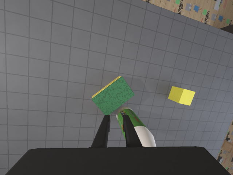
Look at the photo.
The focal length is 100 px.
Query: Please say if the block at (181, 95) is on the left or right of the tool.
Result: right
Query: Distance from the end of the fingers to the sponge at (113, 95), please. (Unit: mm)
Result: 111 millimeters
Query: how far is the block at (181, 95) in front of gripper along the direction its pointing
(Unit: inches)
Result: 5.2 inches
